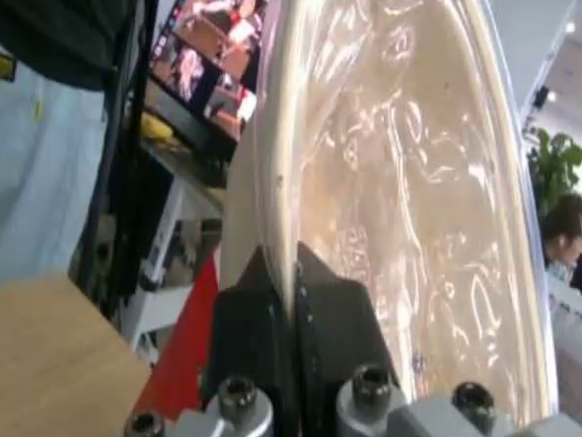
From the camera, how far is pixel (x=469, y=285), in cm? 21.1 centimeters
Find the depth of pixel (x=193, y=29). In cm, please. 132.1 centimeters
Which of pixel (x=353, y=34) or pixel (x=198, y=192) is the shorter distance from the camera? pixel (x=353, y=34)
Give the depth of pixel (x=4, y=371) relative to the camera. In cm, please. 44.3 centimeters
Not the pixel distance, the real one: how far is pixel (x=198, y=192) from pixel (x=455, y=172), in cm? 109.2 centimeters
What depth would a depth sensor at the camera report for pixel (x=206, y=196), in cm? 125.0 centimeters
